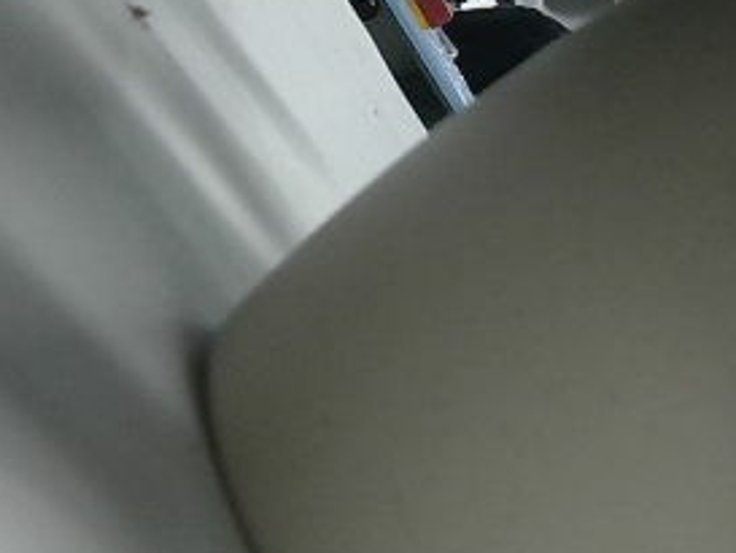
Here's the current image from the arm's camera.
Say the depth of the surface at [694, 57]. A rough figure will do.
5 inches.
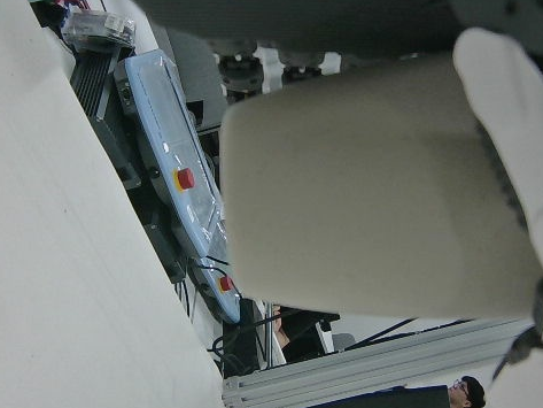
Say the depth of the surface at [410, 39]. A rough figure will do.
4 inches.
